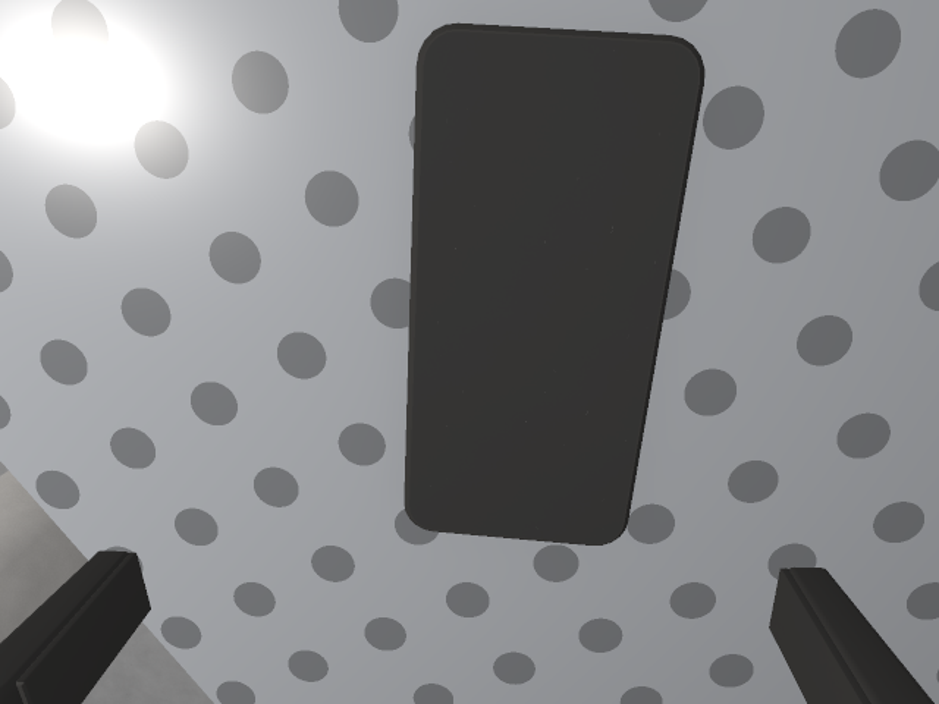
- How far to the left or right of where the gripper is pointing is the phone at pixel 540,272?
- 17 millimetres right
- My fingers vs the spot at 831,44: how far apart, left to right?
- 85 millimetres right
- Work out how far the gripper fingertips are from the spot at 204,153.
- 134 millimetres
- Straight-line distance, gripper fingertips to the spot at 627,465?
- 98 millimetres
